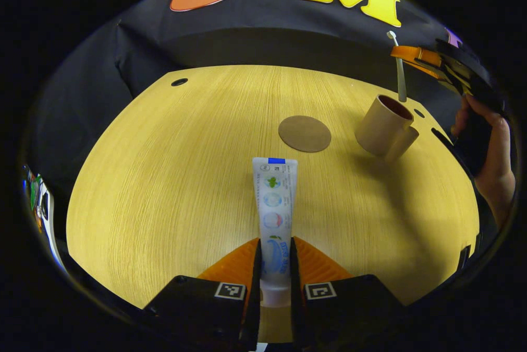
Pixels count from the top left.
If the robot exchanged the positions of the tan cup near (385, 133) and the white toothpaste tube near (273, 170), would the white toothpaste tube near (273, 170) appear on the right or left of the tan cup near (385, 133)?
right
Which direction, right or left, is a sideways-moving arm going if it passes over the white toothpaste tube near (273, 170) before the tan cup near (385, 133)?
right
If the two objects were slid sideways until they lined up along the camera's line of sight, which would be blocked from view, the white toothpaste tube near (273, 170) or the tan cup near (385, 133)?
the tan cup
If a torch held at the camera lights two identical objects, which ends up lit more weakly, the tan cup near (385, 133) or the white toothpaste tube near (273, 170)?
the tan cup
